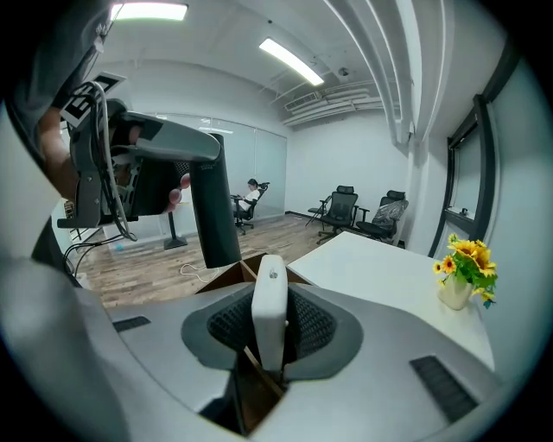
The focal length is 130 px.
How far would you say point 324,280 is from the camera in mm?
317

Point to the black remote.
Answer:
[206, 208]

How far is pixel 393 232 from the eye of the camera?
157.6 centimetres

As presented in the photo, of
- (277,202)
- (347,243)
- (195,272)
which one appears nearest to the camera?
(347,243)

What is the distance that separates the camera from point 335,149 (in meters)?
2.760

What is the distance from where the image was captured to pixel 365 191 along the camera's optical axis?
2487mm

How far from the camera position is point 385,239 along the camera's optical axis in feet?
6.792

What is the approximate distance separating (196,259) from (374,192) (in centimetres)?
348.6

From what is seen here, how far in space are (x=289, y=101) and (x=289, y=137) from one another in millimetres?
1061

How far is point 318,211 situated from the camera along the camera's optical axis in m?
2.853

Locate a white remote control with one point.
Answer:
(269, 305)

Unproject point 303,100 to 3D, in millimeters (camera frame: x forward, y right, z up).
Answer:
(2450, 667, 2877)

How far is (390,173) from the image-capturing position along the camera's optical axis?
2044mm

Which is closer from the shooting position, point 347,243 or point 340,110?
point 347,243

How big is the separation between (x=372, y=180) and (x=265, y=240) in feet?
8.321

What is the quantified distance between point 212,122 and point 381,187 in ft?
12.415

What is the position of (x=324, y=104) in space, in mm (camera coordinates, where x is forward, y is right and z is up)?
(2250, 1082, 2576)

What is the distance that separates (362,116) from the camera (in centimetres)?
212.2

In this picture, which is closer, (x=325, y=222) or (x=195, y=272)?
(x=195, y=272)
